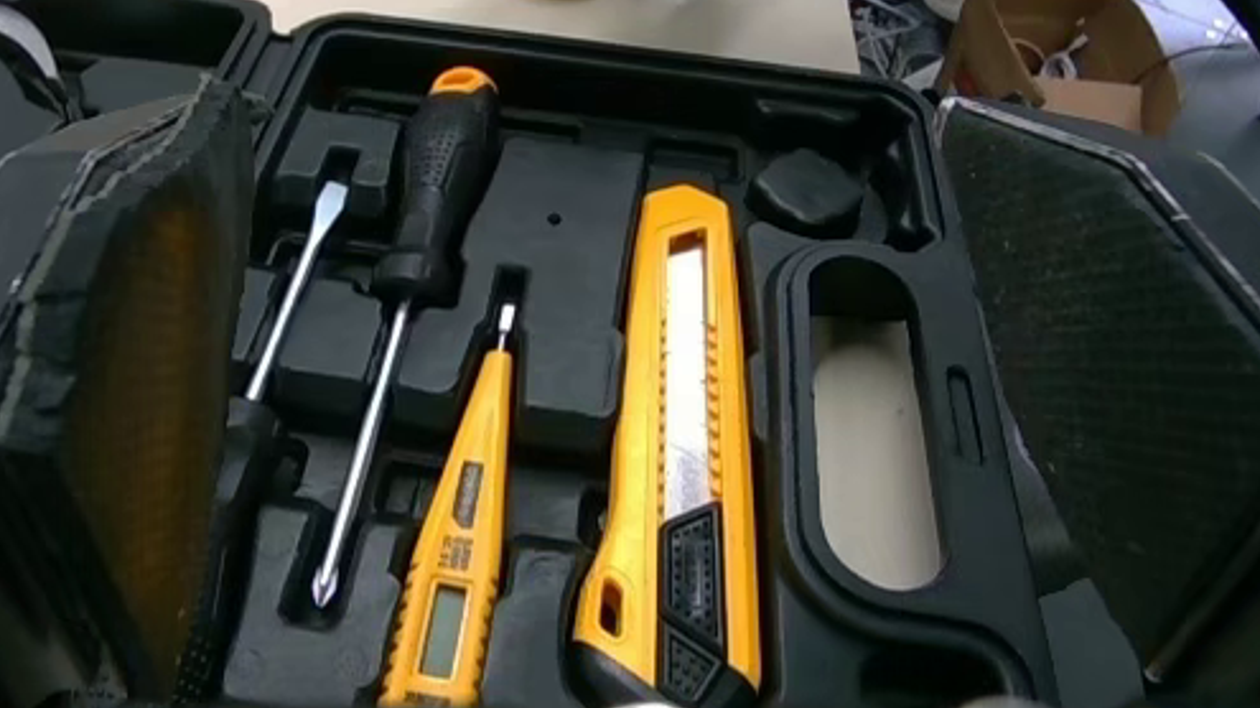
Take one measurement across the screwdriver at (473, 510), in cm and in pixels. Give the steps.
True span ≈ 1.5 cm
Endpoints: (430, 501), (502, 516)
Apparent span = √((502 - 430)² + (516 - 501)²) = 74 px
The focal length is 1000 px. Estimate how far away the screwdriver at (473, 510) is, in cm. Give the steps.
Depth = focal length × true span / apparent span = 1000 × 1.5 / 74 = 20.3 cm
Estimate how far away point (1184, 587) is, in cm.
6.5
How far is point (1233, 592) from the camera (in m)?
0.062
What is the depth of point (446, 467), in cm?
21.6
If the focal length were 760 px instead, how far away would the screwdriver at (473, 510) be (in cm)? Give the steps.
Depth = focal length × true span / apparent span = 760 × 1.5 / 74 = 15.4 cm
